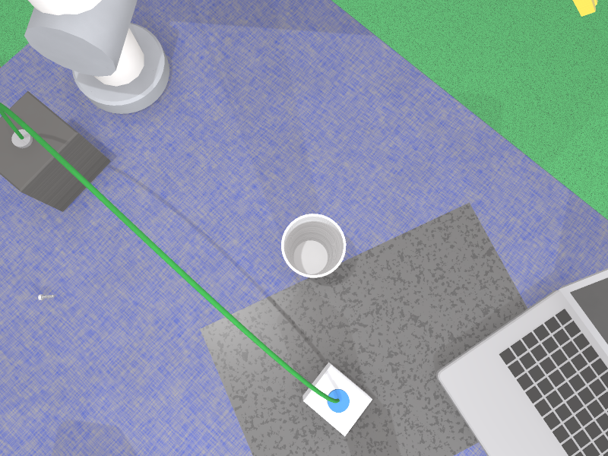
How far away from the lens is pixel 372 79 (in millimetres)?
707

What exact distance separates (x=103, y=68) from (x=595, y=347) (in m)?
0.726

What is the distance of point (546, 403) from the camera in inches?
23.93

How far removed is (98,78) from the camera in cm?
65.2

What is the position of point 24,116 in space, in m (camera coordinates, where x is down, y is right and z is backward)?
(-0.135, -0.339, -0.571)

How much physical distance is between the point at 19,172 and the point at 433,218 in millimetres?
535

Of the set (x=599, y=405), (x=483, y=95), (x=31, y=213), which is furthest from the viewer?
(x=483, y=95)

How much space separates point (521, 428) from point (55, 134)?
0.688m

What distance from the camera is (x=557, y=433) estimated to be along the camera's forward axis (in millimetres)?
601

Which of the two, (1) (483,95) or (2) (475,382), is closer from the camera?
(2) (475,382)

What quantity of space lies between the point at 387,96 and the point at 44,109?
0.463m

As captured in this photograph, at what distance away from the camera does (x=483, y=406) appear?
60.7cm

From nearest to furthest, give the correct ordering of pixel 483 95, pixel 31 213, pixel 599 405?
pixel 599 405 < pixel 31 213 < pixel 483 95

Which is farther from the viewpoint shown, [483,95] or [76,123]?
[483,95]

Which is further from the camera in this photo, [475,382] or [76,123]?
[76,123]

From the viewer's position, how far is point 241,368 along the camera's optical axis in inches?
24.46

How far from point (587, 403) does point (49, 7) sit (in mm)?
794

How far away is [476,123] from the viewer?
696 mm

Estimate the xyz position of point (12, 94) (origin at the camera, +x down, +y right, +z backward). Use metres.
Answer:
(-0.196, -0.429, -0.691)

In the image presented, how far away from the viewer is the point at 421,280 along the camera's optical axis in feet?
2.129

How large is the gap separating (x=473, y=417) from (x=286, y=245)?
327mm

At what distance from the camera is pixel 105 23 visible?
0.533 metres

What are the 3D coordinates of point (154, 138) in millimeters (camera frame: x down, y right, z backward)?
(-130, -217, -682)
